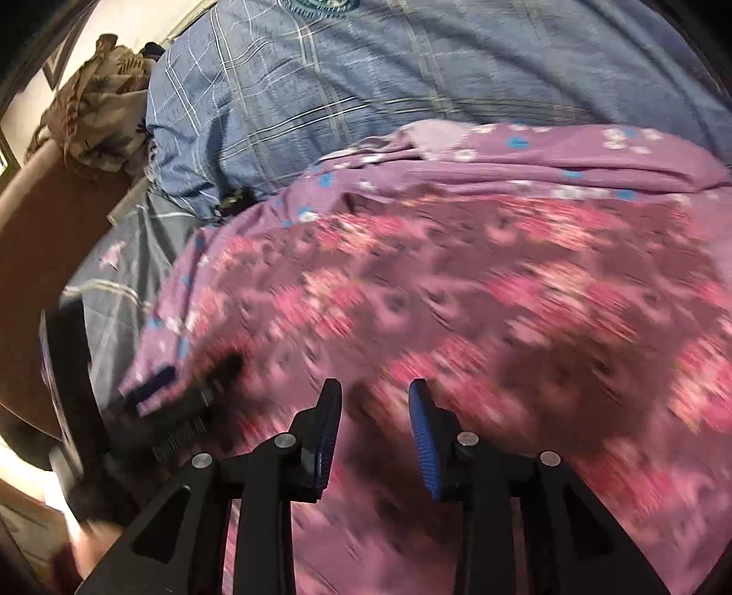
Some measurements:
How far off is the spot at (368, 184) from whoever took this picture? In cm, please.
The range from the camera to the spot at (368, 184) is 26.2 cm.

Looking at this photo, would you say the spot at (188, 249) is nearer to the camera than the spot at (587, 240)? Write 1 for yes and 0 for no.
0

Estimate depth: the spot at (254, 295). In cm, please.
In this image, the depth of the spot at (254, 295) is roughly 21.1 cm.

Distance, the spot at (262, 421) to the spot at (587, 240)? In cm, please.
As the crow flies, the spot at (262, 421) to the spot at (587, 240) is 22.6 cm.

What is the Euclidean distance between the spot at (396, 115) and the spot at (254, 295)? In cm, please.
The distance of the spot at (396, 115) from the spot at (254, 295) is about 26.7 cm.

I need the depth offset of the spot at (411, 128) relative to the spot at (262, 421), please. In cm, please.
The additional distance from the camera to the spot at (411, 128), beyond the spot at (262, 421), is 12.8 cm.

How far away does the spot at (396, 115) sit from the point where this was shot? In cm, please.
The estimated depth of the spot at (396, 115) from the camera is 28.1 cm.

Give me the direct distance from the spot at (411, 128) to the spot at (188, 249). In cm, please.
The spot at (411, 128) and the spot at (188, 249) are 36.6 cm apart.

